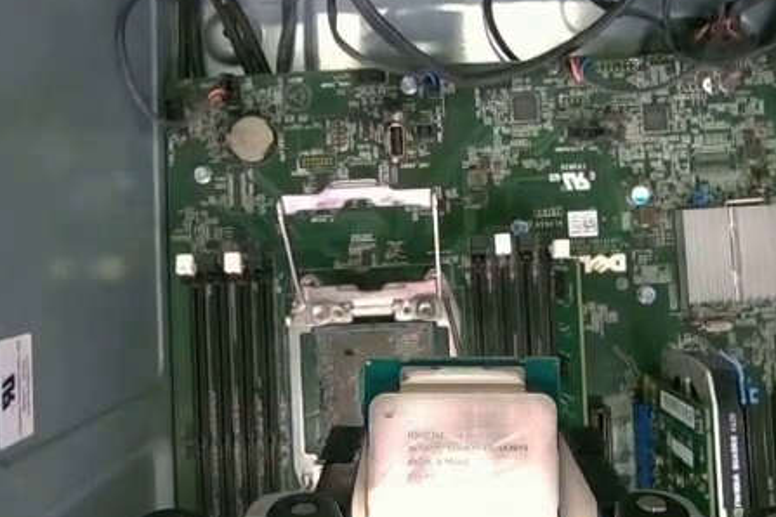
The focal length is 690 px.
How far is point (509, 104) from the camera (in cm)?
31.0
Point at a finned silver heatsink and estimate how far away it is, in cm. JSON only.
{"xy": [733, 243], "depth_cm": 29.6}
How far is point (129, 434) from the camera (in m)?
0.27
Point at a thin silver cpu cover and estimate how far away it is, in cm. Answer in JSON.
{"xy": [462, 464], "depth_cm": 15.2}
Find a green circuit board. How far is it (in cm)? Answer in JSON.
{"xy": [559, 169], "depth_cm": 30.8}
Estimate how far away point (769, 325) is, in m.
0.30
